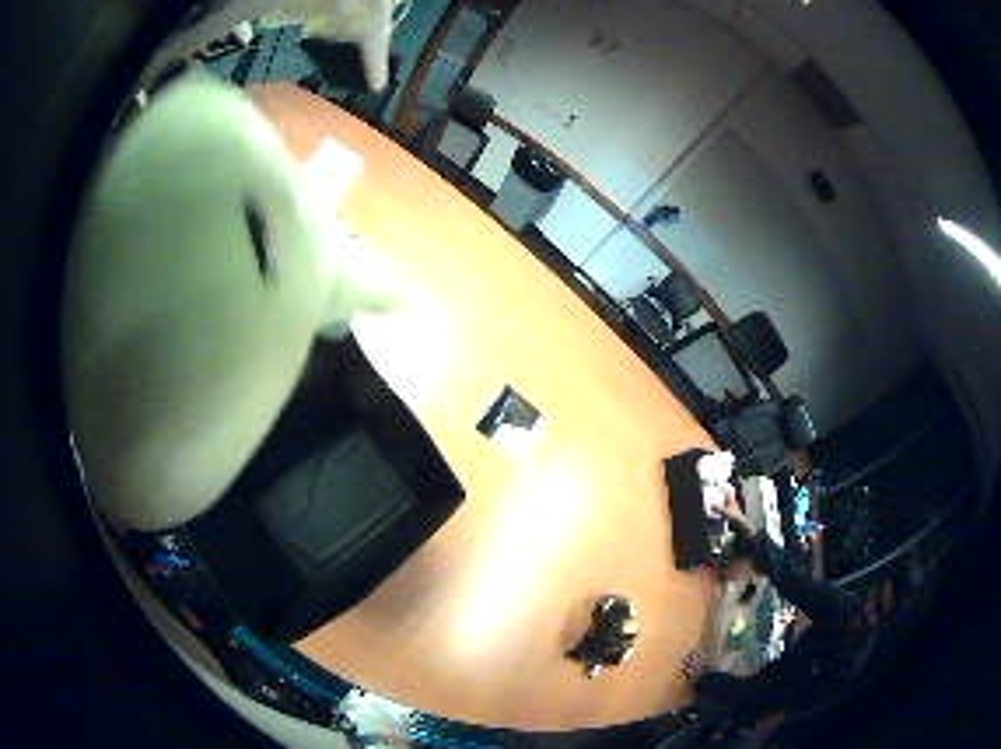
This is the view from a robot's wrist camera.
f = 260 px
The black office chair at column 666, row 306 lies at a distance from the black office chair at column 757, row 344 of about 159 cm.
